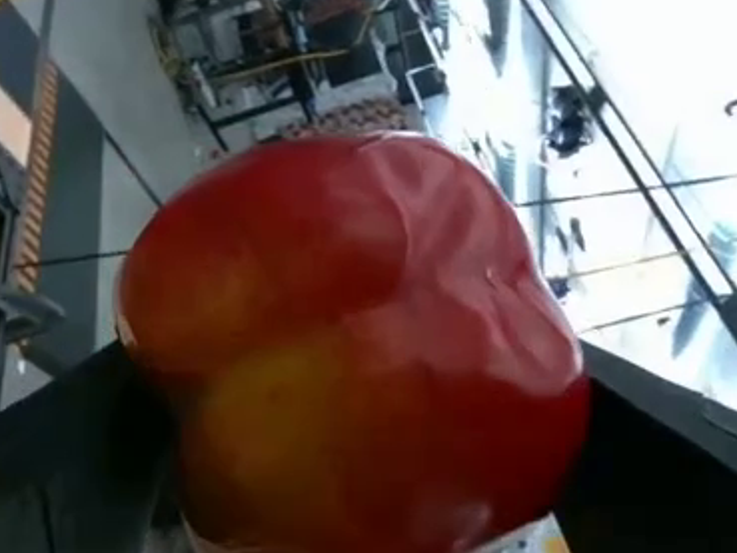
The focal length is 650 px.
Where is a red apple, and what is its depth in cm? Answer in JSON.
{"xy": [352, 346], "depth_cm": 7.4}
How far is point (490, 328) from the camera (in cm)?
7.5
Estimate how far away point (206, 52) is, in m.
4.948
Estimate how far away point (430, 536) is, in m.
0.074
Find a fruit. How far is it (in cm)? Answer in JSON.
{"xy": [234, 446], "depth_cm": 7.5}
